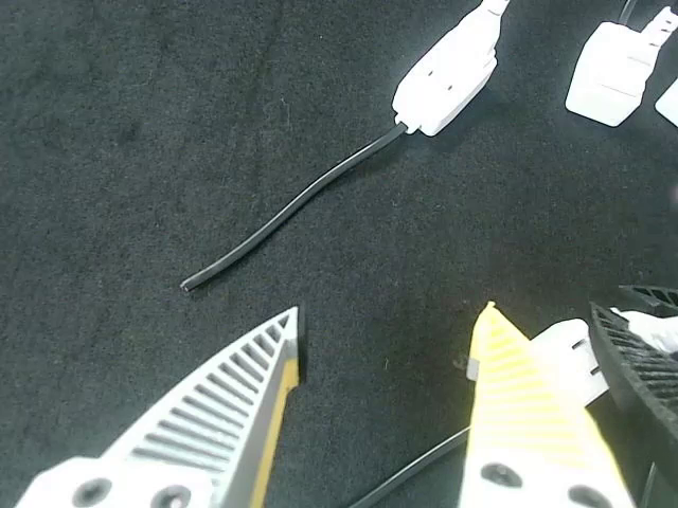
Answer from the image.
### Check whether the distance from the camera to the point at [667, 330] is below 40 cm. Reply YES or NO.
YES

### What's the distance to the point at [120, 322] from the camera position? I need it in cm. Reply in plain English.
Somewhere near 20.5 cm.

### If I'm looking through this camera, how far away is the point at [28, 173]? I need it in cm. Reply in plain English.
Looks like 22.2 cm.

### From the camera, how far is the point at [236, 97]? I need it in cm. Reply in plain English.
I'd say 23.9 cm.

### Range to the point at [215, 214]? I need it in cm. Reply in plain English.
Around 22.1 cm.

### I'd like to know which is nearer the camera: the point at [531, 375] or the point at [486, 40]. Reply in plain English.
Looks like the point at [531, 375].

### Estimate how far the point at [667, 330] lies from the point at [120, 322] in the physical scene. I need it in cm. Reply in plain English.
approx 20.4 cm

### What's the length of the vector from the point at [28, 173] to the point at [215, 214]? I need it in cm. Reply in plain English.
Around 8.8 cm.

